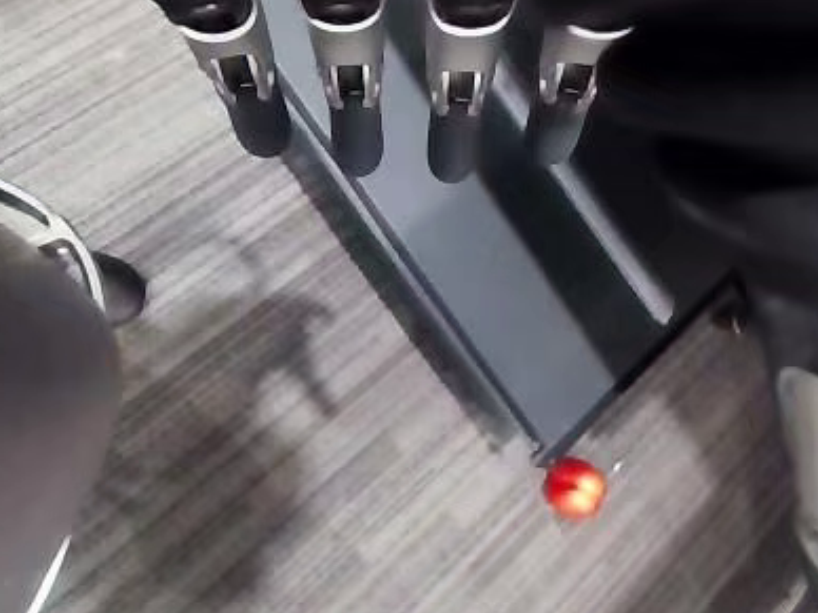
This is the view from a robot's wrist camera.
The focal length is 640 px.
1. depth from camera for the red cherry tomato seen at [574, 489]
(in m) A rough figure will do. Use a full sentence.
From where the picture was taken, the red cherry tomato seen at [574, 489] is about 0.64 m away.
